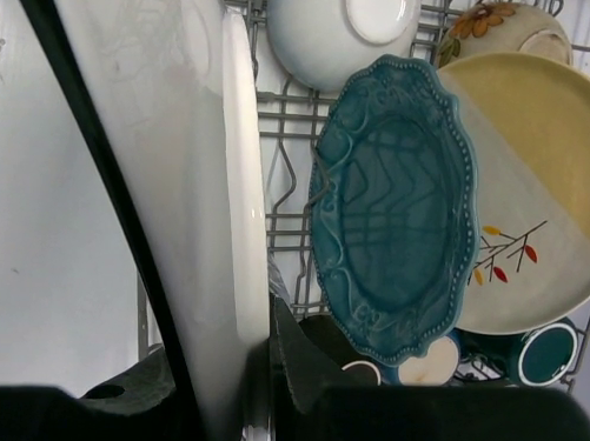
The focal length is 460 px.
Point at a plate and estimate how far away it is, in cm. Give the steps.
Position in the image: (392, 181)
Opposite edges: (388, 55), (399, 362)
Apparent size = √((399 - 388)² + (362 - 55)²) = 307 px
Physical size ≈ 19.7 cm
Distance from the camera = focal length · physical size / apparent size = 460 · 19.7 / 307 = 29.5 cm
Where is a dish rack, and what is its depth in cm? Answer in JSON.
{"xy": [293, 111], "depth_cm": 39.4}
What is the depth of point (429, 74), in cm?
26.0
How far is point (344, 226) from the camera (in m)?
0.389
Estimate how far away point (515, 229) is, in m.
0.333
